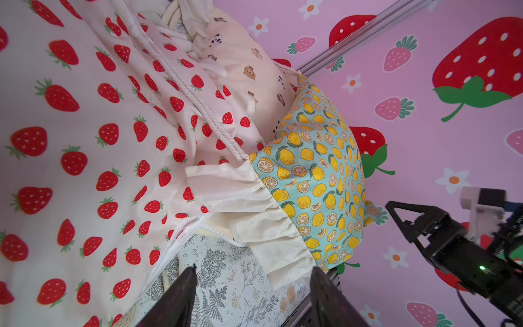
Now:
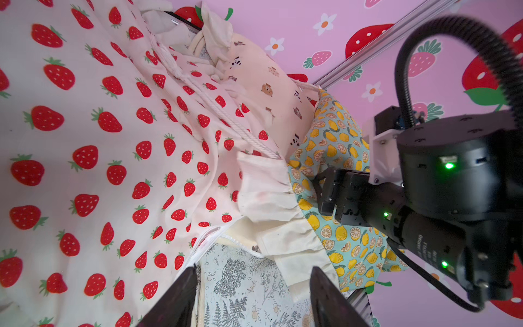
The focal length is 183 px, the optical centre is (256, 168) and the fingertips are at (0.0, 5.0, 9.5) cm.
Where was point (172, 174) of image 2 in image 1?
[145, 162]
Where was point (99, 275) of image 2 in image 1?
[57, 281]
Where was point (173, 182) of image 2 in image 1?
[146, 171]
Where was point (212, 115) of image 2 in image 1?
[186, 98]
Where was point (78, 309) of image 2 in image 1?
[31, 320]
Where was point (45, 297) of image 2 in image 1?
out of view
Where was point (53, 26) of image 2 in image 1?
out of view
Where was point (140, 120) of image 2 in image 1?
[103, 98]
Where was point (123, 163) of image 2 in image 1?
[83, 149]
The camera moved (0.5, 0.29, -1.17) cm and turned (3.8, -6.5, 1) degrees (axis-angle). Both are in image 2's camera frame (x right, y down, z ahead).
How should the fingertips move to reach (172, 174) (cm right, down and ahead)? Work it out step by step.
Match in image 1: (145, 162)
Lens distortion: small
Without the rotation = (145, 162) rotated by (-3.8, 6.5, -1) degrees = (172, 176)
Disparity in y = 176 - 174 = 2 px, too small to triangulate
Depth ~ 20.3 cm
Right of the camera = (x - centre x) * depth / focal length = (172 - 256) * 20.3 / 183 = -9.3 cm
Down from the camera = (y - centre y) * depth / focal length = (174 - 168) * 20.3 / 183 = 0.7 cm
From the fingertips = (right, down, depth) - fingertips = (-9.3, 0.7, 20.3) - (0.0, 5.0, 9.5) = (-9.3, -4.3, 10.8) cm
Between the fingers? no
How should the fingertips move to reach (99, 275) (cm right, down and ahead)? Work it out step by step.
Match in image 1: (57, 281)
Lens distortion: small
Without the rotation = (57, 281) rotated by (-3.8, 6.5, -1) degrees = (92, 288)
Disparity in y = 288 - 275 = 13 px
Pixels from centre = 288 - 168 = 120 px
Depth = (focal length * move down - pixels from centre * move ahead) / disparity = (183 * 0.29 - 120 * (-1.17)) / 13 = (53.07 - (-140.4)) / 13 = 193.47 / 13 = 14.9 cm
Right of the camera ~ -12.9 cm
Down from the camera ~ 8.3 cm
From the fingertips = (right, down, depth) - fingertips = (-12.9, 8.3, 14.9) - (0.0, 5.0, 9.5) = (-12.9, 3.3, 5.4) cm
Between the fingers? no
